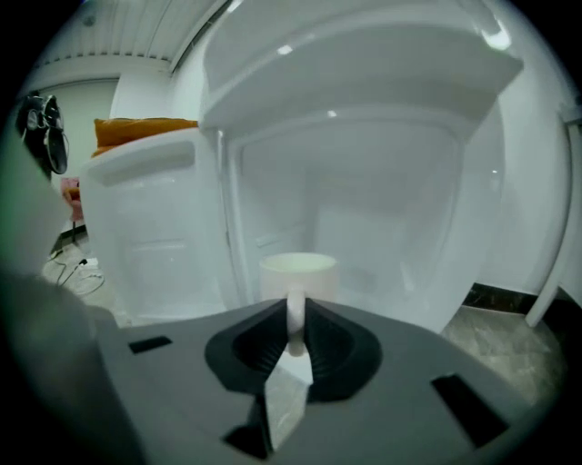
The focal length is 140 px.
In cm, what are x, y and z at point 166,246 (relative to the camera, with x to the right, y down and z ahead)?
(-22.3, 2.5, 18.8)

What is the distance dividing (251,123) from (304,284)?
0.18m

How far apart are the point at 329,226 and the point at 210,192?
23.1 centimetres

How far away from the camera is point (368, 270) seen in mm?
266

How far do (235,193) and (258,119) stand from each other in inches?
3.91

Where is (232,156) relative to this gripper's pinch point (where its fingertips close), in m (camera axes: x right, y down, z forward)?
(-0.077, -0.154, 0.054)

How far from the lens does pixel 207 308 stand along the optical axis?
227 millimetres

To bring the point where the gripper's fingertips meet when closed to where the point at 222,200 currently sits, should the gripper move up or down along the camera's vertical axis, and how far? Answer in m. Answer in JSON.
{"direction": "up", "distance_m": 0.099}

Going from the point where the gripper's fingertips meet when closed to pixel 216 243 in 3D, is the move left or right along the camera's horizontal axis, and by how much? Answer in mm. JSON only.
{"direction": "left", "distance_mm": 118}

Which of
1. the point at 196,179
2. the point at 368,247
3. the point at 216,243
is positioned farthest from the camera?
the point at 368,247

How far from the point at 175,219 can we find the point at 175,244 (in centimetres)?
4.5

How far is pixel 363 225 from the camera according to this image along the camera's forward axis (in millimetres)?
253

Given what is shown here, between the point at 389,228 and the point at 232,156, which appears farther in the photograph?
the point at 389,228

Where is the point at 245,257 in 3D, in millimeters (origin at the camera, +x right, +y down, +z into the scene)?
(-78, 41, 210)

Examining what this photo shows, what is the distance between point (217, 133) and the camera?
143 mm

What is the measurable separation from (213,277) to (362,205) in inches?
11.97

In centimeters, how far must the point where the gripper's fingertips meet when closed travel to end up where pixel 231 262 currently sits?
14.6

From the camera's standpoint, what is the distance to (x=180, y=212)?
0.18 metres

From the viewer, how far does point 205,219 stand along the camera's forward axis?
0.19 metres

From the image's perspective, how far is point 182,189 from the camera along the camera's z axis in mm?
175

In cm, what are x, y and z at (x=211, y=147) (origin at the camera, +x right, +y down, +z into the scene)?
(-11.2, -11.3, 15.0)

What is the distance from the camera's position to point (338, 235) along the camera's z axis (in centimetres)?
28.5

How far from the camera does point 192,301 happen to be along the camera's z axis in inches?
8.53

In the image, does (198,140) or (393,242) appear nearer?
(198,140)

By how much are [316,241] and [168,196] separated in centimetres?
30.0

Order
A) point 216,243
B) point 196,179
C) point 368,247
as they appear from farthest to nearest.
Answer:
point 368,247 > point 216,243 > point 196,179
